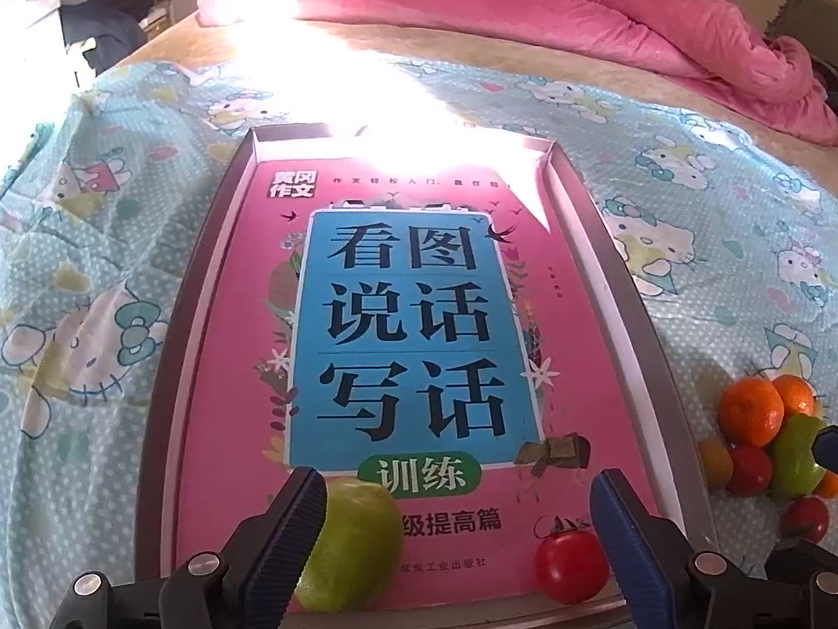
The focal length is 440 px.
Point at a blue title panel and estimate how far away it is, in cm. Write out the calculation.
Location: (414, 327)
Edges: (292, 339), (524, 339)
Size in the image = 524 - 292 = 232 px
Real size ≈ 11.5 cm
Distance from the camera = focal length * real size / size in the image = 440 * 11.5 / 232 = 21.8 cm
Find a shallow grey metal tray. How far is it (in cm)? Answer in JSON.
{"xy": [614, 291], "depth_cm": 23.4}
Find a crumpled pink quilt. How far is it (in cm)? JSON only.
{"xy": [599, 4], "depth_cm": 60.4}
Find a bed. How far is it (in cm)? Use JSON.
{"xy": [793, 269], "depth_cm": 34.0}
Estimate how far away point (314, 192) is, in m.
0.260
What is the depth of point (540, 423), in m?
0.200
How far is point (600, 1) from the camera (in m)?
0.632
